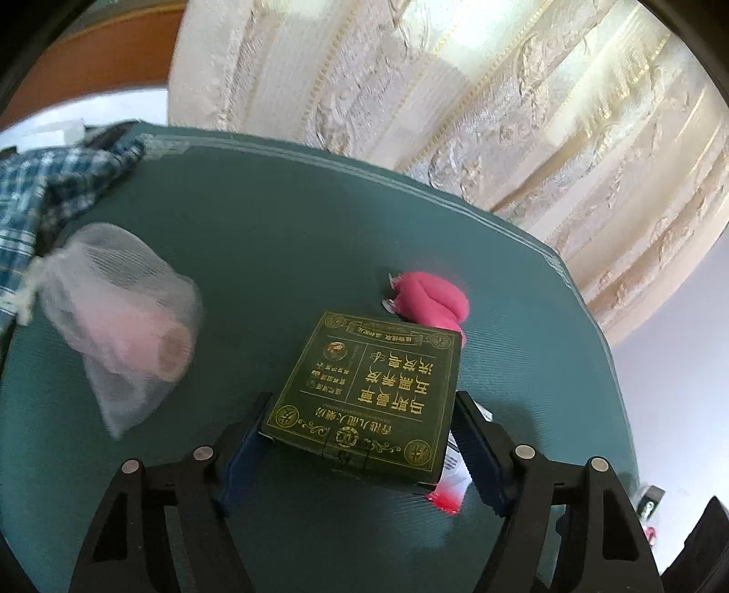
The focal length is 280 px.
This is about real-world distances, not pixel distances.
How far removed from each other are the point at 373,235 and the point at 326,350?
16.4cm

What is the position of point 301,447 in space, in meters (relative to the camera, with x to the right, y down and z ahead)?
(-0.020, 0.040, 0.080)

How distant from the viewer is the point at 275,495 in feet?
0.35

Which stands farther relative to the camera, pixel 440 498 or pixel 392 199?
pixel 392 199

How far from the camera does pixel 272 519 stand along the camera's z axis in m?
0.10

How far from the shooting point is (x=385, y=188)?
1.017ft

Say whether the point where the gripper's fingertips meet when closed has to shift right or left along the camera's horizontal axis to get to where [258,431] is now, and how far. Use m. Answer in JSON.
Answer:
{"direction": "left", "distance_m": 0.036}

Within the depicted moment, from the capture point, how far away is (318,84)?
0.23 meters

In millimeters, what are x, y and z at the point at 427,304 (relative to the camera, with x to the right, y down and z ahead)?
(38, -9, 174)

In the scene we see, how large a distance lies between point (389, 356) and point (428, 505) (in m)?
0.10

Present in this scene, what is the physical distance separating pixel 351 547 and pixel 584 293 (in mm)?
687

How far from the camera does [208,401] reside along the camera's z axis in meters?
0.12

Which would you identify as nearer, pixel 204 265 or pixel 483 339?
pixel 204 265

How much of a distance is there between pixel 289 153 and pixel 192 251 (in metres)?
0.19

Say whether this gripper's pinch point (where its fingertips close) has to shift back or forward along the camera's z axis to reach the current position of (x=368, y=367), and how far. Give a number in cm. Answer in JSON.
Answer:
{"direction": "back", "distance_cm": 2.7}

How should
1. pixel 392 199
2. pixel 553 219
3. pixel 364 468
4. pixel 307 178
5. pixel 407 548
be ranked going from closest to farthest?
1. pixel 364 468
2. pixel 407 548
3. pixel 307 178
4. pixel 392 199
5. pixel 553 219

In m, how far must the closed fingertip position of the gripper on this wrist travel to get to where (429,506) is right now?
0.08

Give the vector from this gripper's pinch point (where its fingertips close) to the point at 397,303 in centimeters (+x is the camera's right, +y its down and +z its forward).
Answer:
(2.1, -4.5, 6.0)

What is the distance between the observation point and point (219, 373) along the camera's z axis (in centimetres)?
12.9

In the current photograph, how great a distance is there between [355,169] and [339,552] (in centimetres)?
36.2

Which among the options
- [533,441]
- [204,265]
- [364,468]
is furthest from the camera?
[533,441]

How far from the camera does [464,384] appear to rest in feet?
0.63

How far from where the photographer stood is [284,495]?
11.0 centimetres

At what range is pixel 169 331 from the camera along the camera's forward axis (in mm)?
87

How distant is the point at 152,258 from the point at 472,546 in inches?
8.84

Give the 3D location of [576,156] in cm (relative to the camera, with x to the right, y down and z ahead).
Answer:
(33.7, -26.1, 30.2)

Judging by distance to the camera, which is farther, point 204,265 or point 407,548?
point 204,265
